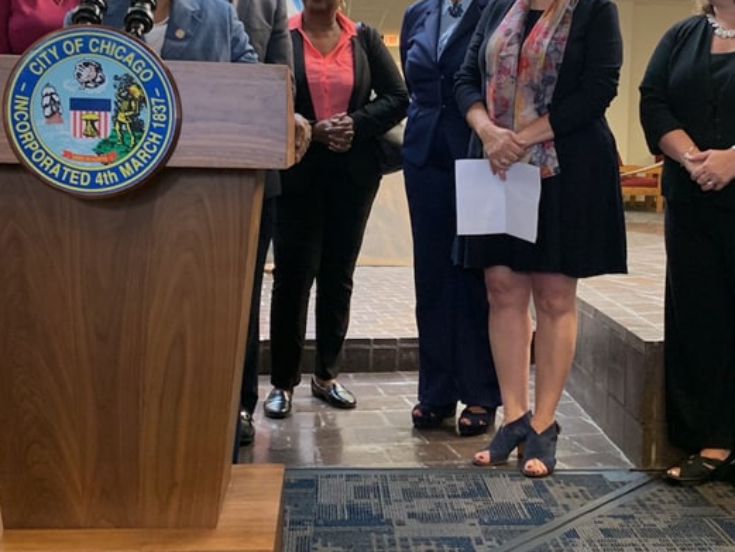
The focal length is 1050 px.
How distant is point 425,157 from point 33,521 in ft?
5.52

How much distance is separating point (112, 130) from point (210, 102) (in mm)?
173

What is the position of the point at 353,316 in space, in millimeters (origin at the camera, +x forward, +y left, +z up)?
(4926, 61, -188)

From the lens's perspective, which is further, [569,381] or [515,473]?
[569,381]

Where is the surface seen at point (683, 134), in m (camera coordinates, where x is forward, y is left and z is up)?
(2.74, -0.85, 0.38)

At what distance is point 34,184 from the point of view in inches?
76.7

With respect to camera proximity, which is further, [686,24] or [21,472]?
[686,24]

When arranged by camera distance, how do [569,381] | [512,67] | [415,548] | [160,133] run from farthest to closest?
[569,381], [512,67], [415,548], [160,133]

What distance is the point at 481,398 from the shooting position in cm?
343

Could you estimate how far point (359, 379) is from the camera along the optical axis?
4.25 metres

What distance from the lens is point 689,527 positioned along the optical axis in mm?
2578

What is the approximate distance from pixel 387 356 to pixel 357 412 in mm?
686

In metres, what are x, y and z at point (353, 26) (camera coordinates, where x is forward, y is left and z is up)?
(3.58, 0.05, 0.86)

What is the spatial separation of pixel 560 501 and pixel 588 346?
1056mm

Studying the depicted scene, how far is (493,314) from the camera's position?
3.11 meters

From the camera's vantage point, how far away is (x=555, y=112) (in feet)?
9.29

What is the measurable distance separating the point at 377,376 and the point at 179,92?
2586 mm

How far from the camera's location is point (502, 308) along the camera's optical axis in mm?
3069

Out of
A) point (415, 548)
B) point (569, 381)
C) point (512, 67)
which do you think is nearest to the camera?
point (415, 548)

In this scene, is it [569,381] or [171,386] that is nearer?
[171,386]

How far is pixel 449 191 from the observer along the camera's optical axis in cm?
331

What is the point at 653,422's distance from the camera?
3.03 m

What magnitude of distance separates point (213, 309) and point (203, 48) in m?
0.73
